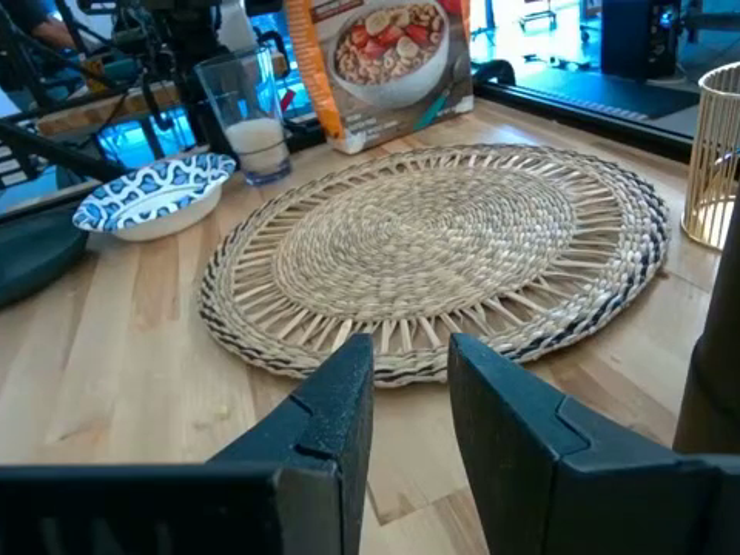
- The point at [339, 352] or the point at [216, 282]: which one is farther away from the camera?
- The point at [216, 282].
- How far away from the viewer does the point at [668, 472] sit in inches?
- 1.6 inches.
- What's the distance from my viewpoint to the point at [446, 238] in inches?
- 15.8 inches.
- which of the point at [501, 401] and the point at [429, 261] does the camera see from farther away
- The point at [429, 261].
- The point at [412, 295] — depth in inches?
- 13.6 inches.
